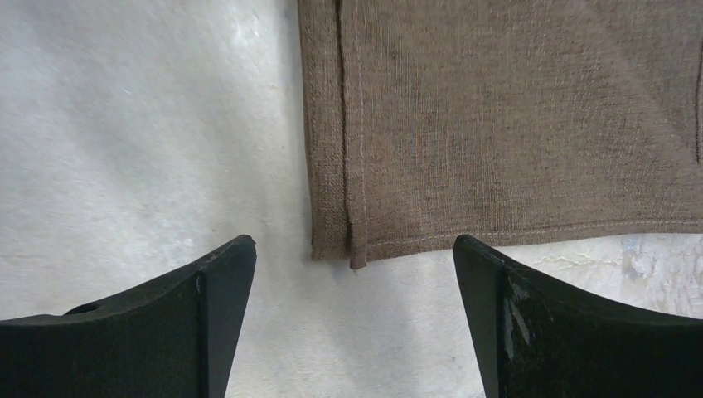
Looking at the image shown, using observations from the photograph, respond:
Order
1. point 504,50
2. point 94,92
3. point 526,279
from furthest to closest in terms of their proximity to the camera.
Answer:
point 504,50 > point 94,92 > point 526,279

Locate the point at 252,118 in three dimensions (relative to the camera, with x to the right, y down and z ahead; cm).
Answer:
(-4.5, -3.7, 15.4)

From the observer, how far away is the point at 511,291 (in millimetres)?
95

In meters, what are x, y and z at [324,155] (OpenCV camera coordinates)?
(-0.014, -0.021, 0.154)

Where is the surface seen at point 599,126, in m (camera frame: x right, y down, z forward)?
(0.130, -0.042, 0.192)

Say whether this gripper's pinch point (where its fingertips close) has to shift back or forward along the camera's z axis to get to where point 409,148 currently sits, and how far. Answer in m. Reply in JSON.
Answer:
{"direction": "forward", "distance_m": 0.022}

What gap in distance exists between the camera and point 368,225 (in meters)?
0.167

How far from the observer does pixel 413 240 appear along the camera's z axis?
0.588 ft

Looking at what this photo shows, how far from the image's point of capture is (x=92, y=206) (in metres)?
0.148

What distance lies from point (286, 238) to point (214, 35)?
9.1 centimetres

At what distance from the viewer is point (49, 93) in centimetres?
13.6

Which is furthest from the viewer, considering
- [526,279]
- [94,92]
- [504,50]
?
[504,50]

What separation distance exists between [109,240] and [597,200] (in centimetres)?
24.9

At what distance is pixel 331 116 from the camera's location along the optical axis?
15.2 cm

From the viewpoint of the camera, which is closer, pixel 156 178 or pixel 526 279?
pixel 526 279

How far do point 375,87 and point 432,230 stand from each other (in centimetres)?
7.6

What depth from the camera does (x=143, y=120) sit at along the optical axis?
0.145 metres

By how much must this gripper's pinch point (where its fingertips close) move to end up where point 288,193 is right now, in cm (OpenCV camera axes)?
(-3.0, -2.0, 1.5)

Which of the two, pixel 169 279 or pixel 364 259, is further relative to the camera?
pixel 364 259

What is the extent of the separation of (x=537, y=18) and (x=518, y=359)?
0.158m

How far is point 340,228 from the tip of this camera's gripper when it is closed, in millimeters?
13

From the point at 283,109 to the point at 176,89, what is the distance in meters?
0.043

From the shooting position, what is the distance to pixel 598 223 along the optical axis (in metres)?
0.207

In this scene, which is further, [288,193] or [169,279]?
[288,193]

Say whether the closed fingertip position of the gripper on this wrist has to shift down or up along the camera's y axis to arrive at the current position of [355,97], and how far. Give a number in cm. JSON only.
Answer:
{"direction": "up", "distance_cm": 6.1}

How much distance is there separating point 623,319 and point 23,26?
0.200m

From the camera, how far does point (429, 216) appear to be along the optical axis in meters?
0.183
